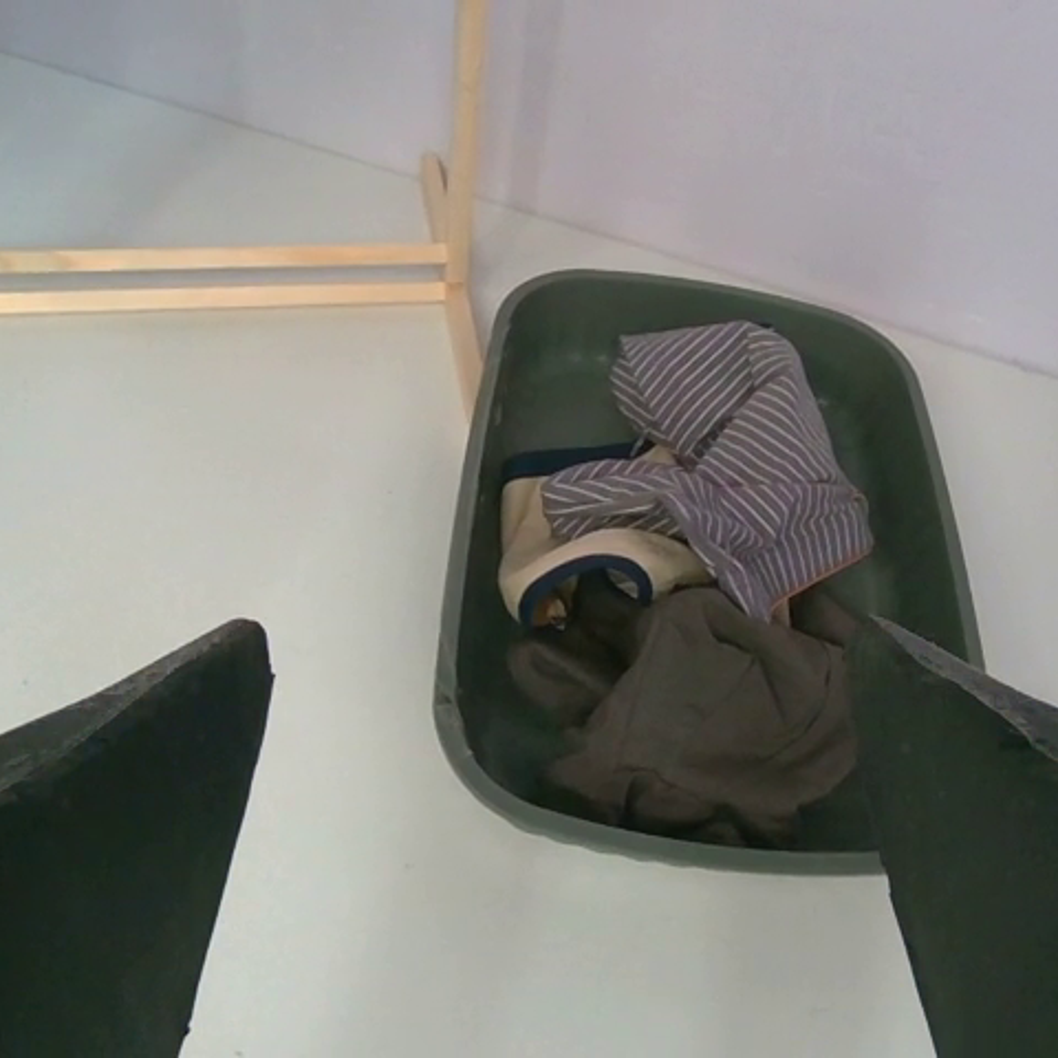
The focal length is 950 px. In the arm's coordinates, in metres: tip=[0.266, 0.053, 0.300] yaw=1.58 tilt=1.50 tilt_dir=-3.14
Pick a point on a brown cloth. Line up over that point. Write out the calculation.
Brown cloth: at (699, 693)
Spot straight below the gripper: (485, 974)
Gap right in the picture ≈ 0.085 m
Gap up in the picture ≈ 0.104 m
Picture right, in the arm's axes = (cos(yaw), sin(yaw)) = (cos(1.58), sin(1.58)) = (-0.009, 1.000)
Picture up, in the arm's axes = (-sin(yaw), cos(yaw)) = (-1.000, -0.009)
Move = gap right × picture right + gap up × picture up = 0.085 × (-0.009, 1.000) + 0.104 × (-1.000, -0.009) = (-0.105, 0.084) m
Target = tip + move = (0.266, 0.053) + (-0.105, 0.084) = (0.161, 0.137) m
Length of the move = √((-0.105)² + 0.084²) = 0.134 m
Lined up to begin with (within 0.02 m)? 0.134 ≥ 0.02, so no
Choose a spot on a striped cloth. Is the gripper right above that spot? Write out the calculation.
Striped cloth: at (757, 501)
Spot straight below the gripper: (485, 974)
Gap right in the picture ≈ 0.117 m
Gap up in the picture ≈ 0.199 m
Picture right, in the arm's axes = (cos(yaw), sin(yaw)) = (cos(1.58), sin(1.58)) = (-0.009, 1.000)
Picture up, in the arm's axes = (-sin(yaw), cos(yaw)) = (-1.000, -0.009)
Move = gap right × picture right + gap up × picture up = 0.117 × (-0.009, 1.000) + 0.199 × (-1.000, -0.009) = (-0.200, 0.115) m
Target = tip + move = (0.266, 0.053) + (-0.200, 0.115) = (0.066, 0.168) m
Length of the move = √((-0.200)² + 0.115²) = 0.231 m
Lined up (within 0.02 m)? 0.231 ≥ 0.02, so no
